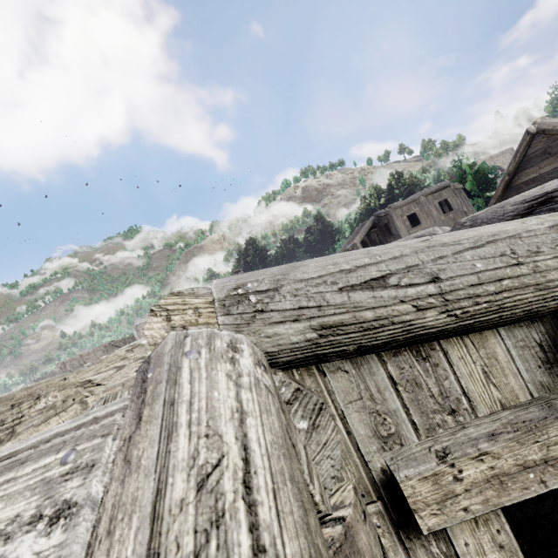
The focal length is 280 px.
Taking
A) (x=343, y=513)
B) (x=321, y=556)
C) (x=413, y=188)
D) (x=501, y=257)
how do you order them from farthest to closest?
(x=413, y=188) → (x=501, y=257) → (x=343, y=513) → (x=321, y=556)

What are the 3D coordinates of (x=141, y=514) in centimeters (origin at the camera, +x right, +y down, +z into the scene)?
(-21, 36, 43)

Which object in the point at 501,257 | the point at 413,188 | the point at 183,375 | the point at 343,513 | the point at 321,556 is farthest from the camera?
the point at 413,188

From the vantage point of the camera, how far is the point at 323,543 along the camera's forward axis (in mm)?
513

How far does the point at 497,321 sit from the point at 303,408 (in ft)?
2.64

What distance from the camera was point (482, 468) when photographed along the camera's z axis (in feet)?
3.12

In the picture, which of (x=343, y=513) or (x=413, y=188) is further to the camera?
(x=413, y=188)

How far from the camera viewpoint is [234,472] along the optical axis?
1.53 feet

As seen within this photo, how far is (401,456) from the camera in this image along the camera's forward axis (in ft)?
3.36

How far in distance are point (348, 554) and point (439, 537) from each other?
46cm

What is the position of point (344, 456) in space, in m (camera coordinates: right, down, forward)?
(0.25, 0.67, 1.06)

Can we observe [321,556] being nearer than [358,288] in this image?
Yes

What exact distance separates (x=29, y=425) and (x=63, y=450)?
262 cm

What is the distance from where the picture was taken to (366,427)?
1.06m

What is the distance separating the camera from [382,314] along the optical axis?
3.27ft

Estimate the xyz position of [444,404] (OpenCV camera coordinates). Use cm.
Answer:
(64, 48, 107)

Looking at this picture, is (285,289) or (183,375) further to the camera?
(285,289)

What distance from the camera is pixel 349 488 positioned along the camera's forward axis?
1006 mm

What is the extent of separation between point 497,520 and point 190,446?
3.98 ft

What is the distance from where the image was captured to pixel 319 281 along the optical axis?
1042mm

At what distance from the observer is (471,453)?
954 millimetres

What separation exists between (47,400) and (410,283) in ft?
11.8

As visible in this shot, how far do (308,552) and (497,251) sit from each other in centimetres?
112
